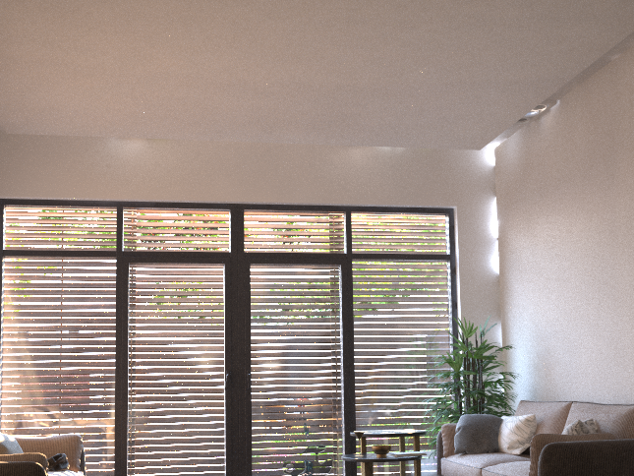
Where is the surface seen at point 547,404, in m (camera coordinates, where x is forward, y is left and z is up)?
(6.99, -1.89, -1.36)

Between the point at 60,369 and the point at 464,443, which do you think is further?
the point at 60,369

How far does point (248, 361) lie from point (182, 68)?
126 inches

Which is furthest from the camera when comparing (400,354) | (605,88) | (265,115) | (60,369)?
(400,354)

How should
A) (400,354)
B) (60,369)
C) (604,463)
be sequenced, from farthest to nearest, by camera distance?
(400,354), (60,369), (604,463)

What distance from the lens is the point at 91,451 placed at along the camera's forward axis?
8.25 metres

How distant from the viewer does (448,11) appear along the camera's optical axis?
5598mm

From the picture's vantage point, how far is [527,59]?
642 cm

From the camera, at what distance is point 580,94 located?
7.32m

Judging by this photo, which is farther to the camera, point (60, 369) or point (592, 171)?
point (60, 369)

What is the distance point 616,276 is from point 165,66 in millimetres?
3754

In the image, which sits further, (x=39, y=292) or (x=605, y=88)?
(x=39, y=292)

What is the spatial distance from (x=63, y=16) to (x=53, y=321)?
12.0 ft

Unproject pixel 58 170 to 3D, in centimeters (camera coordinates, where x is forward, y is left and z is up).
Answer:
(848, 247, 64)

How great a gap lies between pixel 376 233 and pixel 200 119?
2334mm

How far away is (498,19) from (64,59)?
3052mm

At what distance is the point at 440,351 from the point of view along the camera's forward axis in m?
8.98

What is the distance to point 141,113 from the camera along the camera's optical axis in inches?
299

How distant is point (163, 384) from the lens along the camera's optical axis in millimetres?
8471

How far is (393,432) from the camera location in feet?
26.3

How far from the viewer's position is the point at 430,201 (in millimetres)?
9057

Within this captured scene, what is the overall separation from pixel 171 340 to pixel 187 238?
1.03m

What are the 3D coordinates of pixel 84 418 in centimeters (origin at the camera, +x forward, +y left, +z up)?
(830, 222, -172)
